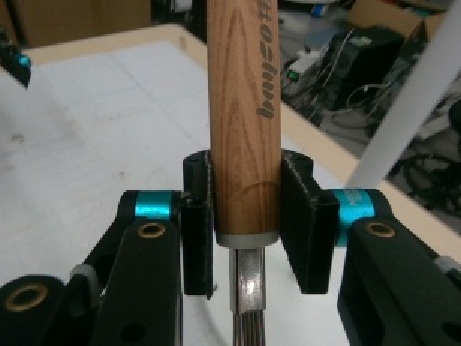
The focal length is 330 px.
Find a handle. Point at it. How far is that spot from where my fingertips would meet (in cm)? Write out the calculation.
Where the fingertips would meet: at (236, 184), depth ~ 11.2 cm
Handle: at (243, 32), depth ~ 9.2 cm
Ahead = object depth - fingertip depth = 9.2 - 11.2 = -2.0 cm
Right of the fingertips ~ 0.0 cm
Down from the fingertips ~ -4.4 cm
Total distance = sqrt(ahead**2 + right**2 + down**2) = sqrt((-2.0)**2 + 0.0**2 + (-4.4)**2) = 4.8 cm
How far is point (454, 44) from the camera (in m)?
0.151
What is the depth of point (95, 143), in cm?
44.9
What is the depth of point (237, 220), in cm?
9.4
